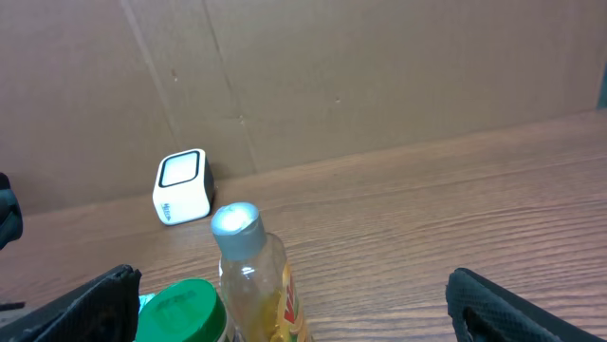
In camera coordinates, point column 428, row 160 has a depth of 0.54 m.
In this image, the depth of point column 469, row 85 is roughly 0.56 m.
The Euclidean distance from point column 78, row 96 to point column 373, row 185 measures 0.61 m.
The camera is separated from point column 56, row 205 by 0.74 m.
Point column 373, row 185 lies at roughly 0.50 m from the camera.
